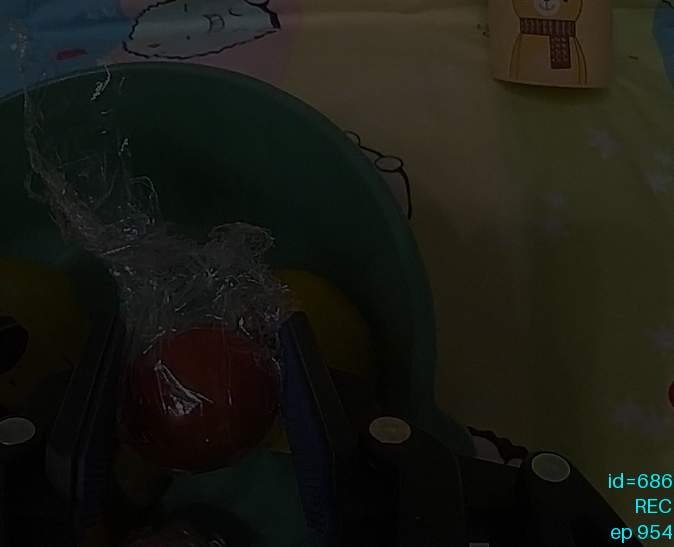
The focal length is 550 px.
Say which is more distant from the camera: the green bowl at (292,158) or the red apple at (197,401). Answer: Looks like the green bowl.
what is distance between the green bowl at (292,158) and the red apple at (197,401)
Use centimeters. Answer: About 9.1 centimeters apart.
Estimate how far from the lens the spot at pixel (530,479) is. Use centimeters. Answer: Roughly 7.7 centimeters from the viewpoint.
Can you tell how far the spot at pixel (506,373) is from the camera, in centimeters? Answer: 19.5 centimeters, roughly.
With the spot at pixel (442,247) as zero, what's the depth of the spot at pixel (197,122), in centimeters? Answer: -4.4 centimeters, approximately.
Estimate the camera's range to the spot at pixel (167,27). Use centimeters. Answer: 32.9 centimeters, roughly.
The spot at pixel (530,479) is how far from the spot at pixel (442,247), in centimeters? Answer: It's about 15.4 centimeters.
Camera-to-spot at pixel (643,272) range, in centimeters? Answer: Its depth is about 21.5 centimeters.
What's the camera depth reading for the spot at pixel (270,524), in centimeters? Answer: It's 16.7 centimeters away.
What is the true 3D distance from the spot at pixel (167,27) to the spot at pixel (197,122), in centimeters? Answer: About 19.6 centimeters, straight-line.
